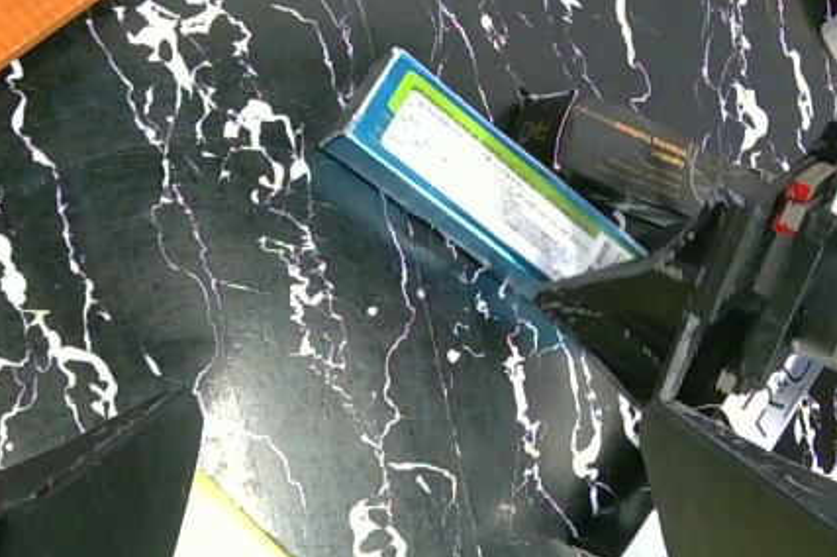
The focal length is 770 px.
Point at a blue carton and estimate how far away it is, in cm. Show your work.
Position in the image: (406, 134)
Endpoints: (451, 237), (518, 147)
Size in pixels = √((518 - 451)² + (237 - 147)²) = 112 px
True size ≈ 5.1 cm
Depth = focal length · true size / size in pixels = 770 · 5.1 / 112 = 35.1 cm
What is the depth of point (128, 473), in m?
0.11
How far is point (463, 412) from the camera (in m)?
0.39
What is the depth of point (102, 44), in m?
0.31
